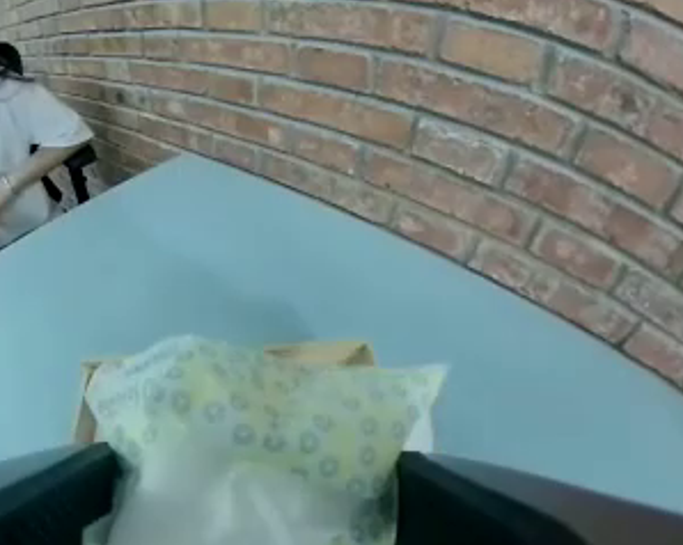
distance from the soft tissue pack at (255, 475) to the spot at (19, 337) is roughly 0.411 m
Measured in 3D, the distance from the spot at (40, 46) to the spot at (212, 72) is 0.827 m.
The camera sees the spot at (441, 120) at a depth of 0.413 m.
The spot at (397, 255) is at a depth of 0.500 m.
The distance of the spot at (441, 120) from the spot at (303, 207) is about 0.246 m.
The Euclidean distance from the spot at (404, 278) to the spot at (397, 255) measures 0.045 m.
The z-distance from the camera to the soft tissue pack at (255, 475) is 0.071 m.
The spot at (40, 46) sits 0.719 m from the camera.
